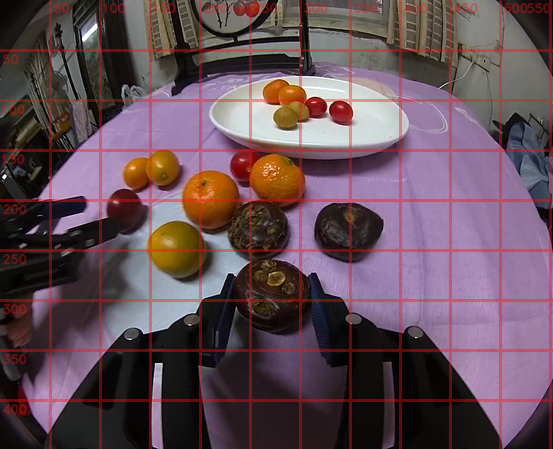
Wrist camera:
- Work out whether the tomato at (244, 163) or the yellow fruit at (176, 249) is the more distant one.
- The tomato
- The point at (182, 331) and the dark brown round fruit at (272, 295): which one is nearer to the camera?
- The point at (182, 331)
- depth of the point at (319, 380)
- 9.1 cm
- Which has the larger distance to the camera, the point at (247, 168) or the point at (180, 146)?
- The point at (180, 146)
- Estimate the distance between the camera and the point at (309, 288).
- 10.7 cm
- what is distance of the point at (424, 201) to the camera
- 15.7 cm
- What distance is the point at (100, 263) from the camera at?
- 14.8 cm
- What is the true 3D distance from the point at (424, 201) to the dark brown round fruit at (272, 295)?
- 16.0 cm
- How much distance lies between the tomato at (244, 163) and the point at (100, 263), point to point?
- 16.4 cm
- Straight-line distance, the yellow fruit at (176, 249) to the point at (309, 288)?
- 7.9 cm
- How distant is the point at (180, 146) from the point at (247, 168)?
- 13.6 cm
